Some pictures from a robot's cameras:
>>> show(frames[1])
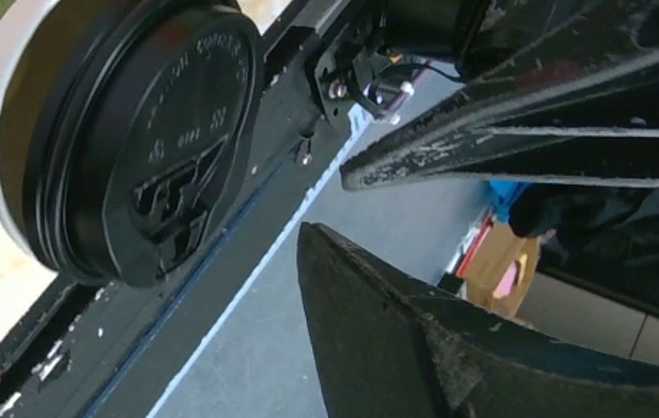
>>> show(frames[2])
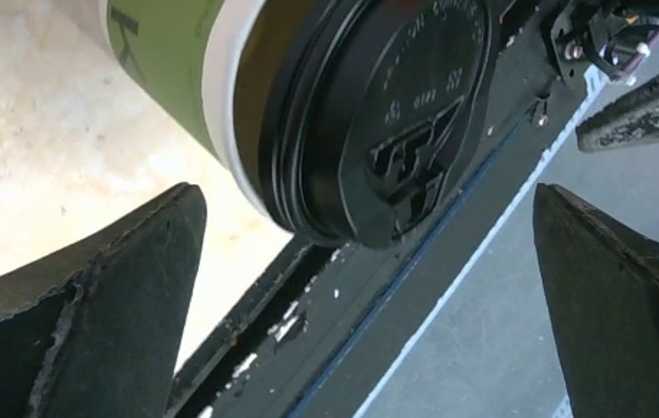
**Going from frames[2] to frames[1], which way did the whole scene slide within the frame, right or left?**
Left.

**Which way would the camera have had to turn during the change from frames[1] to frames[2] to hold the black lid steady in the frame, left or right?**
Right.

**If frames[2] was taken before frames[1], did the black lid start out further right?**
Yes.

